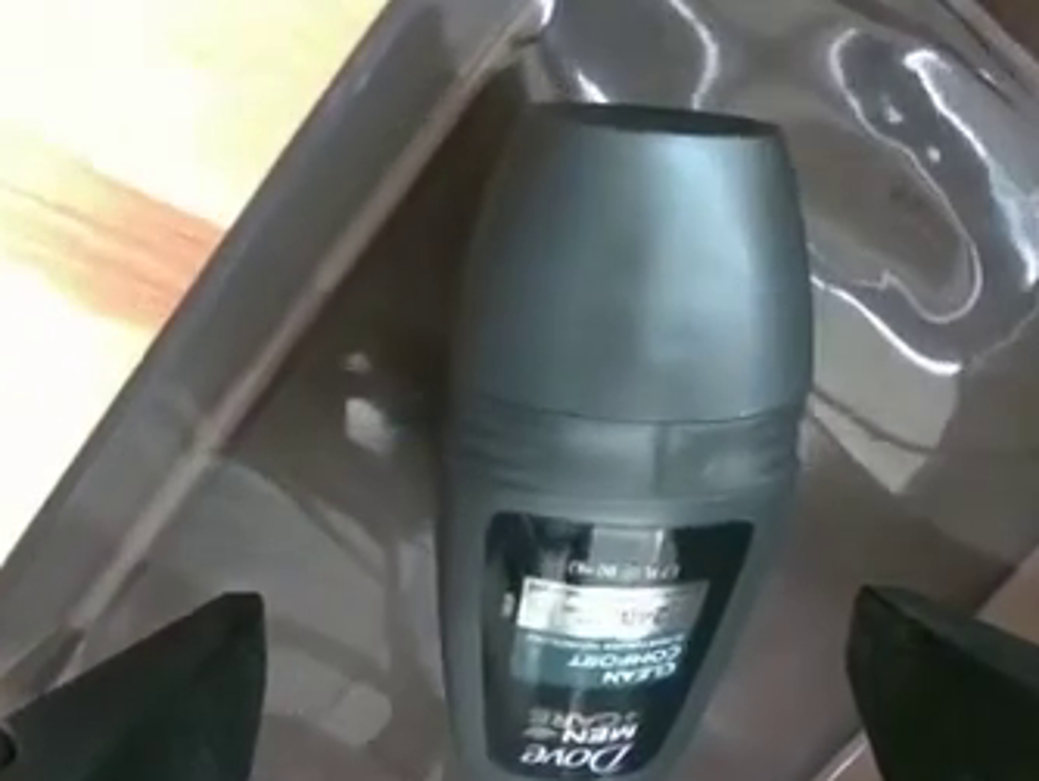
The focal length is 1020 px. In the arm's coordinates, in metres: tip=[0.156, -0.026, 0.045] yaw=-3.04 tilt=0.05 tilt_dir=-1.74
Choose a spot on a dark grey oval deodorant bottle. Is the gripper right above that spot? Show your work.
Dark grey oval deodorant bottle: at (633, 325)
Spot straight below the gripper: (572, 593)
Offset right in the image ≈ 0.005 m
Offset up in the image ≈ 0.032 m
Image right, in the arm's axes = (cos(yaw), sin(yaw)) = (cos(-3.04), sin(-3.04)) = (-0.995, -0.101)
Image up, in the arm's axes = (-sin(yaw), cos(yaw)) = (0.101, -0.995)
Move = offset right × image right + offset up × image up = 0.005 × (-0.995, -0.101) + 0.032 × (0.101, -0.995) = (-0.002, -0.032) m
New position = tip + move = (0.156, -0.026) + (-0.002, -0.032) = (0.154, -0.058) m
Length of the move = √((-0.002)² + (-0.032)²) = 0.032 m
Lined up (within 0.02 m)? 0.032 ≥ 0.02, so no
